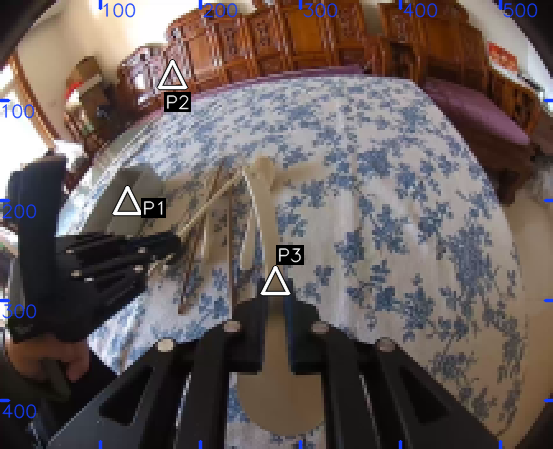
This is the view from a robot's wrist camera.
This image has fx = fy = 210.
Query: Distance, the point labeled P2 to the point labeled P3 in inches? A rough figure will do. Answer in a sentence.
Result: The direct distance between the point labeled P2 and the point labeled P3 works out to 70 inches.
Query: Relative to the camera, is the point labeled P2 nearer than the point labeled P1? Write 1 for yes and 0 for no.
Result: 0
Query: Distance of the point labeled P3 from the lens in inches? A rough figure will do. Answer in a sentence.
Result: Judging by eye, the point labeled P3 is 5 inches from the camera.
